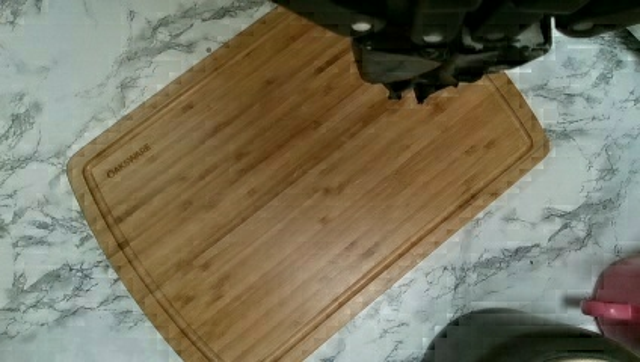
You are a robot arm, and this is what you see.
Query: Estimate depth: the bamboo cutting board at (302, 196).
Result: Approx. 45.4 cm
Query: Camera-to-pixel (83, 211) range?
Result: Approx. 45.9 cm
Query: In this photo, does pixel (301, 347) lie less than 33 cm from the point the shot was taken from?
Result: No
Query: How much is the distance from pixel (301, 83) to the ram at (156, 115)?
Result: Ram not found
